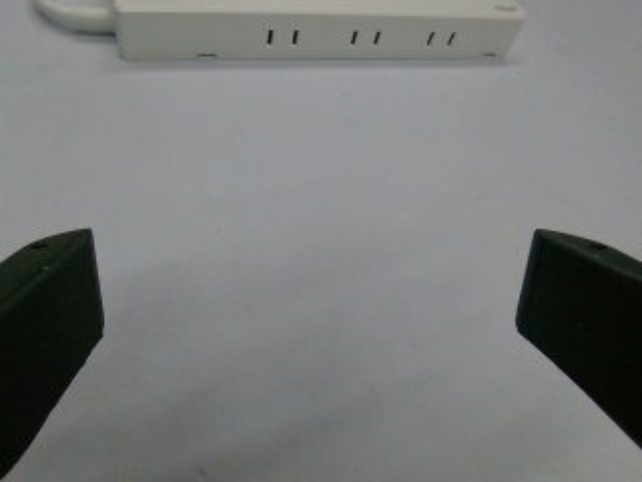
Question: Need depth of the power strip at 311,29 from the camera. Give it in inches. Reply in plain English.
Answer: From where the picture was taken, the power strip at 311,29 is about 8.4 in away.

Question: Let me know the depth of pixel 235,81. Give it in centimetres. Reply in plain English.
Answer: Pixel 235,81 appears at a camera distance of 20.4 cm.

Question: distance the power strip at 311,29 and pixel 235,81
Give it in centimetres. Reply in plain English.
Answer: A straight line from the power strip at 311,29 to pixel 235,81 would be 4.7 cm long.

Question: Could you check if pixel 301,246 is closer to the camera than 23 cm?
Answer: yep

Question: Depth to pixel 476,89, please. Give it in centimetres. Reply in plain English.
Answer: The distance between the lens and pixel 476,89 is 23.9 cm.

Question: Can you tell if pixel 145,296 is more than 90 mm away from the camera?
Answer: yep

